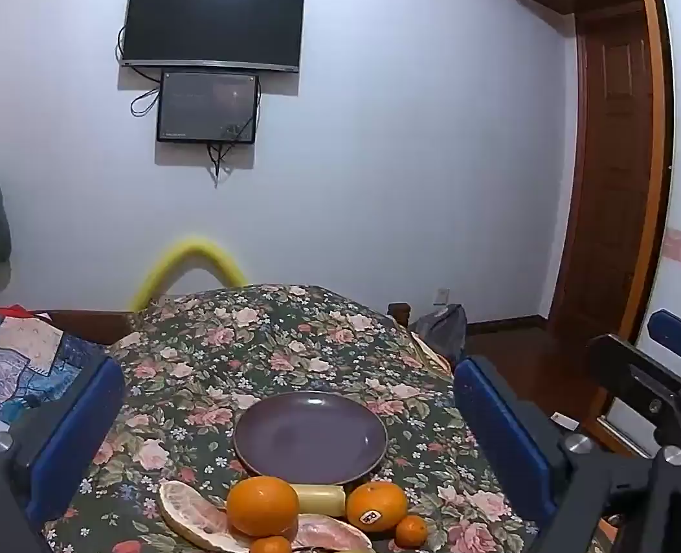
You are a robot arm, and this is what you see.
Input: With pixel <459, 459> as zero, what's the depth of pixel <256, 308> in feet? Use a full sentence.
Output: From the camera, pixel <256, 308> is more distant than pixel <459, 459> by 1.2 ft.
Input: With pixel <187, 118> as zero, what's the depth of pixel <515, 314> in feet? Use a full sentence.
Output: From the camera, pixel <515, 314> is more distant than pixel <187, 118> by 3.3 ft.
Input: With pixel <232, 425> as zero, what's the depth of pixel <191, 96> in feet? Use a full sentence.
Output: From the camera, pixel <191, 96> is more distant than pixel <232, 425> by 2.8 ft.
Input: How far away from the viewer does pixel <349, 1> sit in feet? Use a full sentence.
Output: Pixel <349, 1> has a depth from the camera of 4.9 ft.
